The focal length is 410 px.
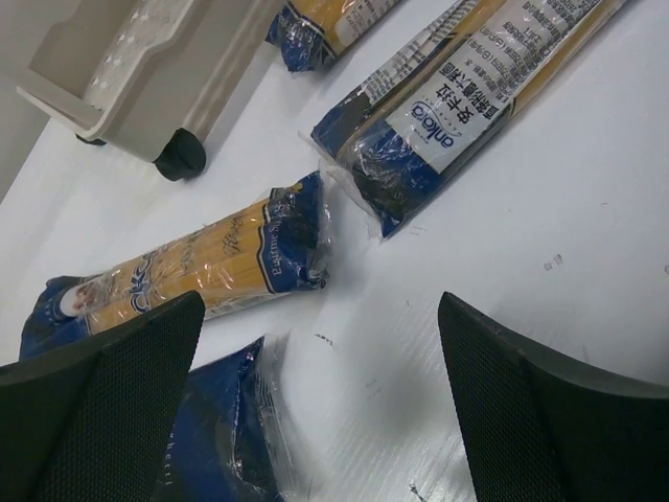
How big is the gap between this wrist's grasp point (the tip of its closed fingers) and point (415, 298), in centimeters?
6.9

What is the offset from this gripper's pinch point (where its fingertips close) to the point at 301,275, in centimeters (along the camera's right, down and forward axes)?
(-1.0, -0.6, 5.5)

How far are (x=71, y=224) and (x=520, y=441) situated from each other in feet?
1.413

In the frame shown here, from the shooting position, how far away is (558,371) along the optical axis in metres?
0.079

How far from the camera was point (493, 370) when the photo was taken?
0.096 m

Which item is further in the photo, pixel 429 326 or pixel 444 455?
pixel 429 326

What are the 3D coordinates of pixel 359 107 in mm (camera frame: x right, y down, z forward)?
(13, -81, 224)

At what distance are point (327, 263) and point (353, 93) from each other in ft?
0.315

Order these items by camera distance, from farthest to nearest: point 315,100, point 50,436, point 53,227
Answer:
point 53,227 > point 315,100 > point 50,436

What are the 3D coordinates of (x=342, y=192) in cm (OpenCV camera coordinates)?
(0.5, -3.7, 24.3)

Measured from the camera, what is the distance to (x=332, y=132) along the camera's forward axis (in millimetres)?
231

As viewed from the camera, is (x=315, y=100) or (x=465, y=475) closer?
(x=465, y=475)

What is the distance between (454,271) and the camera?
19.6cm

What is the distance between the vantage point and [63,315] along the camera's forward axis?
29.6 centimetres

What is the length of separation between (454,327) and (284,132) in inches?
7.93

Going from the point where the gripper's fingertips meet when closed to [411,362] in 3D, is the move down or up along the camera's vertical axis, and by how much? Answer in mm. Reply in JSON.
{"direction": "down", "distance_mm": 34}

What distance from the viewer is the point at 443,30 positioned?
0.212m

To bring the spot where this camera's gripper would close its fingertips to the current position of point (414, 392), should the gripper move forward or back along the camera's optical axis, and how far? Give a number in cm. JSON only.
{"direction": "forward", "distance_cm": 3.9}

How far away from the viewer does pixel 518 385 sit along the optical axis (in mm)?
82

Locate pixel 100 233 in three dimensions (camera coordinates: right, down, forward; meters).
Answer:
(-0.207, -0.019, 0.361)

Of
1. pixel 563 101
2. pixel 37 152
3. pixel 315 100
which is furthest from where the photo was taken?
pixel 37 152

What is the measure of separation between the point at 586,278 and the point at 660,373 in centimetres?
4.2

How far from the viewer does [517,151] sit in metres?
0.198

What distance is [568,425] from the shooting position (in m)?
0.065

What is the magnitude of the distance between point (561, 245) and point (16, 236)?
0.525 m

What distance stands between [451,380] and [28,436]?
0.359 feet

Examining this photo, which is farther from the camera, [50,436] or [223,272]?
[223,272]
